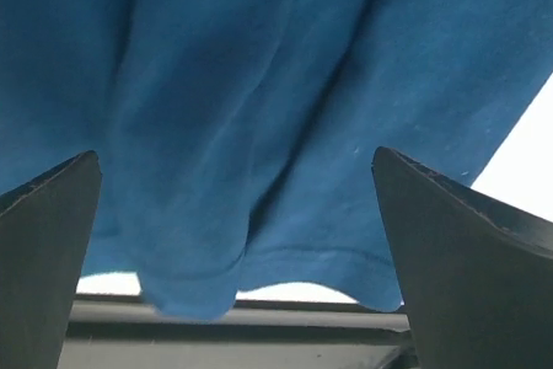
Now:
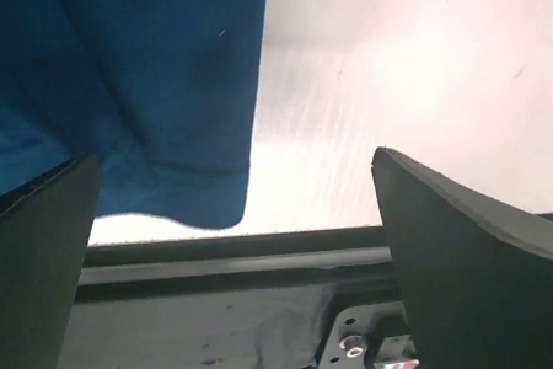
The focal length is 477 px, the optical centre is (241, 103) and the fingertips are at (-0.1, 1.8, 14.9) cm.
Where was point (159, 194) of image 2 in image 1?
[332, 270]
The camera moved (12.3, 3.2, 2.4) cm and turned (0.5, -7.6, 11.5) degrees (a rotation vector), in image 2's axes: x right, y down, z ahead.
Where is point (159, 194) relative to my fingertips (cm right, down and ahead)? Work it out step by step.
Match in image 1: (332, 270)
Lens distortion: small
With the camera's turn undone = (332, 270) rotated by (-0.5, 7.6, -11.5) degrees = (434, 252)
Parallax in x = 434 - 159 = 275 px
Pixels from centre = 434 - 241 = 193 px
Depth = (focal length · move right - pixels from centre · move ahead) / parallax = (477 · 12.3 - 193 · 2.4) / 275 = (5867.1 - 463.2) / 275 = 5403.9 / 275 = 19.7 cm
Right of the camera = (x - centre x) · depth / focal length = (159 - 241) · 19.7 / 477 = -3.4 cm
Down from the camera = (y - centre y) · depth / focal length = (194 - 103) · 19.7 / 477 = 3.8 cm
Offset = (right, down, depth) - fingertips = (-3.4, 3.8, 19.7) - (-0.1, 1.8, 14.9) = (-3.3, 2.0, 4.8) cm
Between the fingers? no
